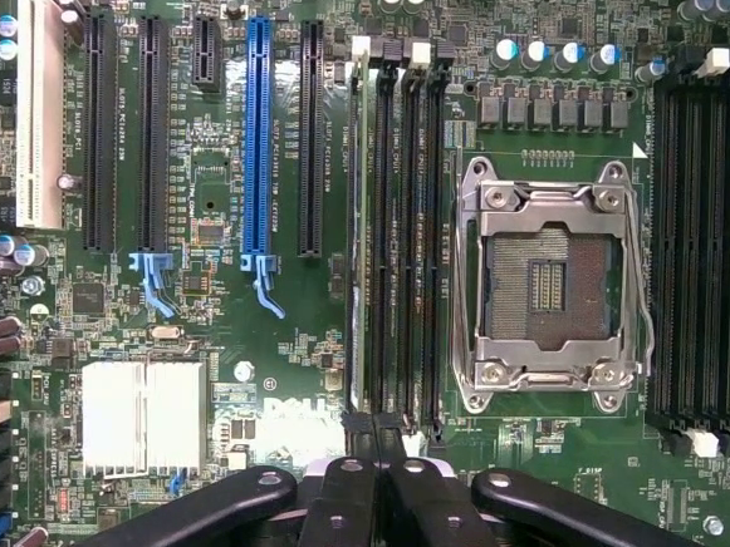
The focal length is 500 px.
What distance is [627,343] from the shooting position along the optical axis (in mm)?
201

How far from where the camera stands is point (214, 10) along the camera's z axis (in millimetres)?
192

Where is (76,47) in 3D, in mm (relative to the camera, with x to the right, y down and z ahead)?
(-113, -89, 188)

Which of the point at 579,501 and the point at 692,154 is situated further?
the point at 692,154

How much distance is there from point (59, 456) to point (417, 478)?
0.16m

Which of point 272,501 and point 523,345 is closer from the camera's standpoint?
point 272,501

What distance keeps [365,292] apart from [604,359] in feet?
0.33

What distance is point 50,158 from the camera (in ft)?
0.59

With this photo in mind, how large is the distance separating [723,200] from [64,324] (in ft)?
0.89

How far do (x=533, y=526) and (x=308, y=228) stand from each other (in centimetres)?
13.1

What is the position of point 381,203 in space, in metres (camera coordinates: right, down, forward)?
(0.006, -0.027, 0.196)

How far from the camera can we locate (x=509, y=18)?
0.20 metres

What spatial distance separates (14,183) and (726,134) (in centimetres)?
28.7

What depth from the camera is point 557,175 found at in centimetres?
20.2

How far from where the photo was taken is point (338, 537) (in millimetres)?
79

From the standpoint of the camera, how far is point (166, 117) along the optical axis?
0.19 m

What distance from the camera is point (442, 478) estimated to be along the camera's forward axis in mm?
104

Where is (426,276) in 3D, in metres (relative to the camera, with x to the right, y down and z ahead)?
(0.024, 0.001, 0.197)

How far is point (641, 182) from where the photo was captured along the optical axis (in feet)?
0.67

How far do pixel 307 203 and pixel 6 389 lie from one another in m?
0.14

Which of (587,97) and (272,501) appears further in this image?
(587,97)
